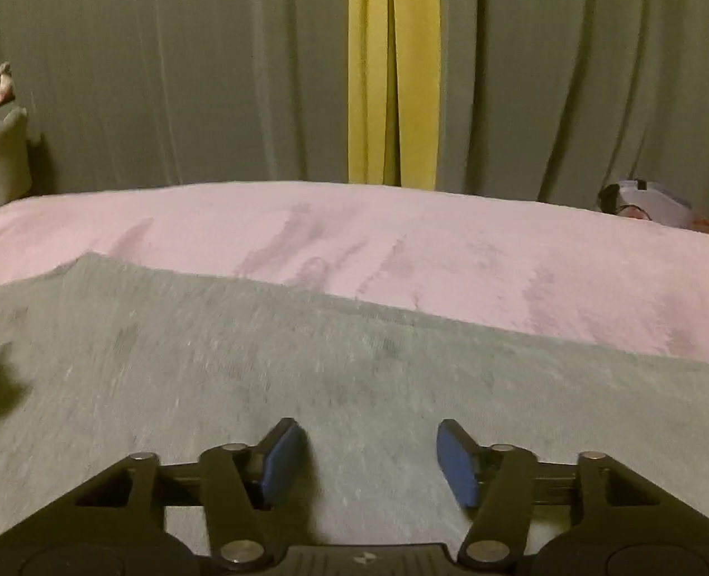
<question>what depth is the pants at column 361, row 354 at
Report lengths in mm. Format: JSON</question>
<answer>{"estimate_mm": 172}</answer>
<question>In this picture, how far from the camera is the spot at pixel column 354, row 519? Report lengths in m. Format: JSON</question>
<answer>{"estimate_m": 0.117}</answer>
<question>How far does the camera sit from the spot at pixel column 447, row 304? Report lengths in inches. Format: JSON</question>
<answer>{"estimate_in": 9.5}</answer>
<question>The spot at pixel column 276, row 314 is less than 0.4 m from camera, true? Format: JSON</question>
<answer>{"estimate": true}</answer>
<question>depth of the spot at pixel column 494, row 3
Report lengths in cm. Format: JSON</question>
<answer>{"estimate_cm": 73.8}</answer>
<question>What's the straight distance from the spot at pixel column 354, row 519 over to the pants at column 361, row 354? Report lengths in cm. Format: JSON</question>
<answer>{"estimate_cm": 7.1}</answer>
